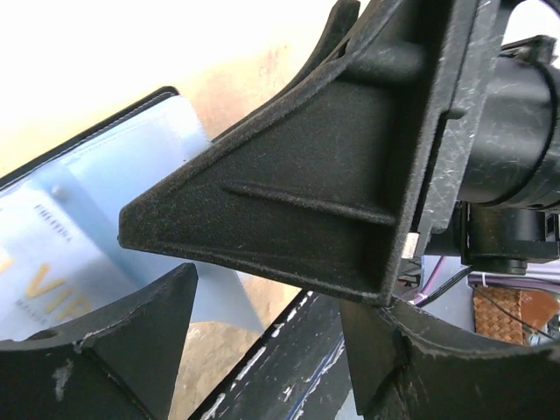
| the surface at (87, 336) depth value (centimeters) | 7.0 |
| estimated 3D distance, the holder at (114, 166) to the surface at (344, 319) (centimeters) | 11.7 |
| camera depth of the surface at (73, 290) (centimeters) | 13.6 |
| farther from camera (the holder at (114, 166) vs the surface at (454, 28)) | holder at (114, 166) |
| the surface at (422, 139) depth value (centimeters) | 8.2 |
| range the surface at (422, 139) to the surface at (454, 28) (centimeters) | 2.5 |
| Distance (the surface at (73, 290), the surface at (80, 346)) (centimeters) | 8.8 |
